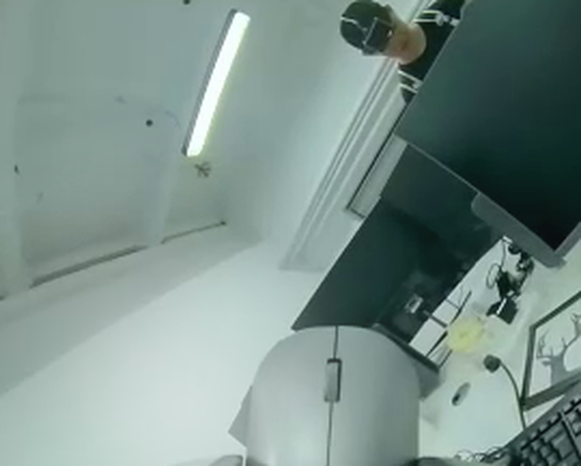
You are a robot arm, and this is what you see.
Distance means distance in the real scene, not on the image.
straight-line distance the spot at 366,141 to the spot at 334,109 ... 0.48 meters
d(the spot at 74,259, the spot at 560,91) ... 3.46 meters
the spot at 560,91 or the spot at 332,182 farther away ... The spot at 332,182
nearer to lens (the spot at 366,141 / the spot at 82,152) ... The spot at 82,152
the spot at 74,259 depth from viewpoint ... 2.82 meters
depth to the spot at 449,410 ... 0.63 meters
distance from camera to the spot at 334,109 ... 3.37 meters
